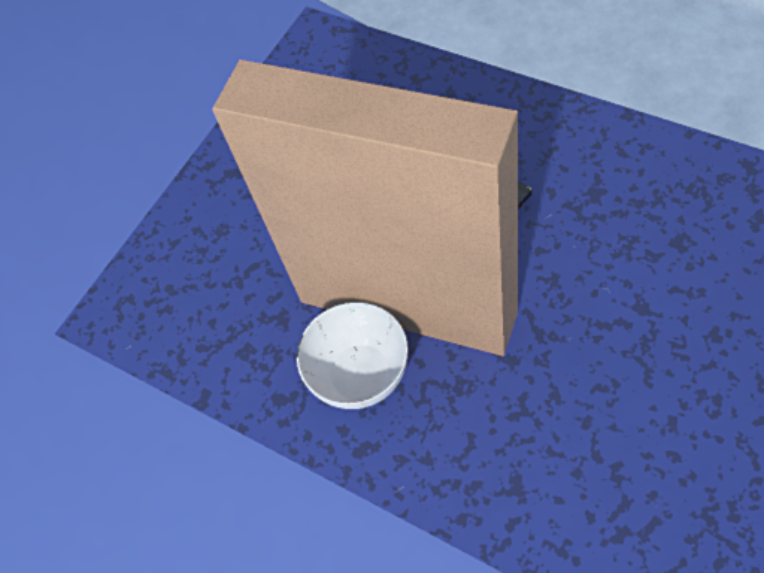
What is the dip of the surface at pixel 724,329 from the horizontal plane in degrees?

0 deg

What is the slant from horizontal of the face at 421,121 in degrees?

0 deg

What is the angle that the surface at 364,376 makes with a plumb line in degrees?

90 deg

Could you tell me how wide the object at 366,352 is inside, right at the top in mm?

78 mm

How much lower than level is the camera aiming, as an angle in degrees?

60 deg

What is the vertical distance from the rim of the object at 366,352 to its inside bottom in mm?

36 mm

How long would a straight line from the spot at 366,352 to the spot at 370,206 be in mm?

168 mm

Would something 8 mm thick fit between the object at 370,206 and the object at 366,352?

no

